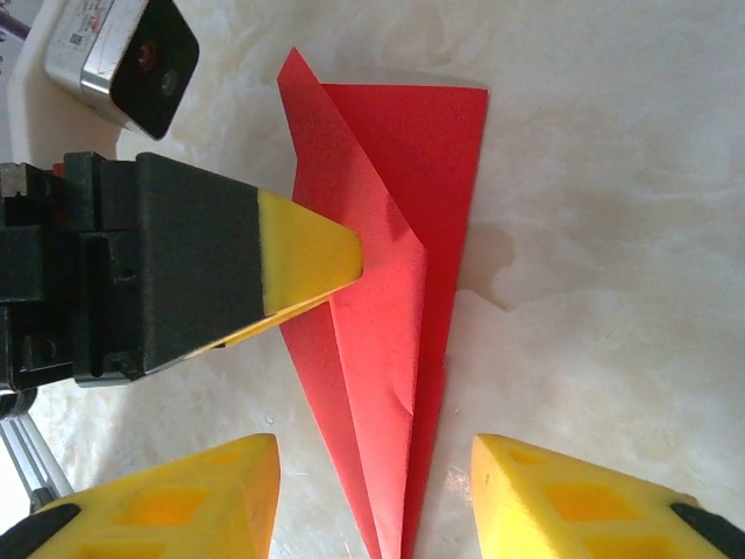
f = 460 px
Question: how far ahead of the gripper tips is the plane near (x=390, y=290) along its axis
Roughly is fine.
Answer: 0.08 m.

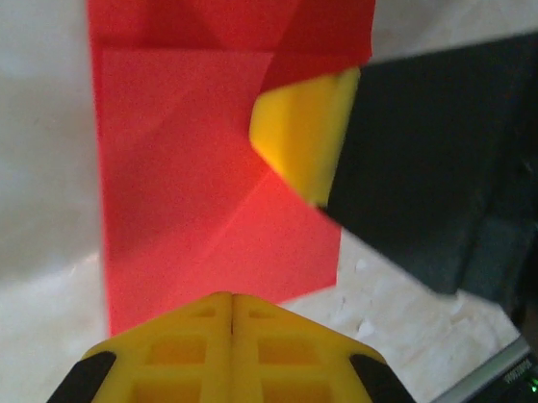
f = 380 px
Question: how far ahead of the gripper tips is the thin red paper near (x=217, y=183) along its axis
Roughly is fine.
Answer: 0.04 m.

